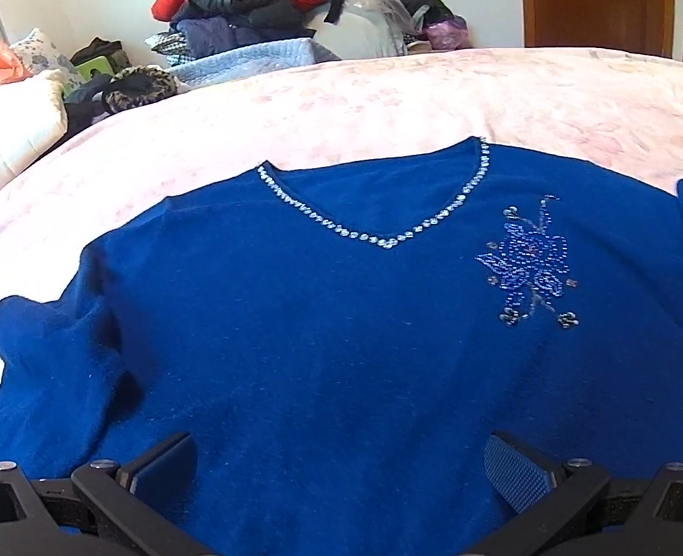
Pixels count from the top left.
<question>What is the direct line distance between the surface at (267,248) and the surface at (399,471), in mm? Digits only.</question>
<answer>182</answer>
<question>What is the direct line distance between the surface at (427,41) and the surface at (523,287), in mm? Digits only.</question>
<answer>1924</answer>
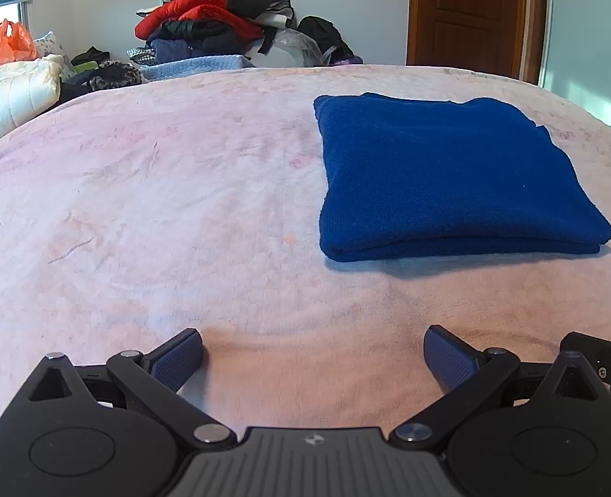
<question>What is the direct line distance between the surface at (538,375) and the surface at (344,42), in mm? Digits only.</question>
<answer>2411</answer>
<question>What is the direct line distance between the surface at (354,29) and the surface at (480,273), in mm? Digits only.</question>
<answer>2334</answer>
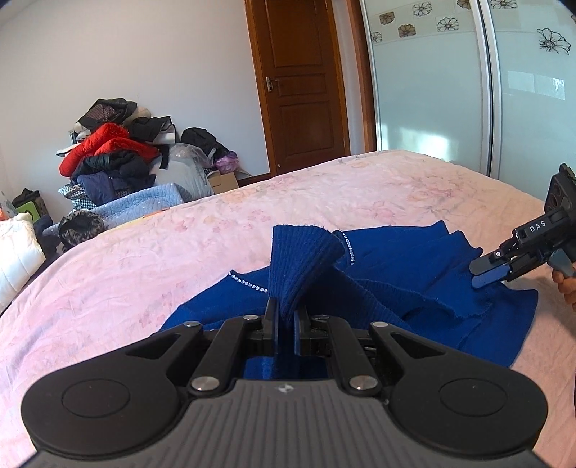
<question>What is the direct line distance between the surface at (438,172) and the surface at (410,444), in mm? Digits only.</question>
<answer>767</answer>
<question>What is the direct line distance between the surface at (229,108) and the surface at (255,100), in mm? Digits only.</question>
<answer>245</answer>
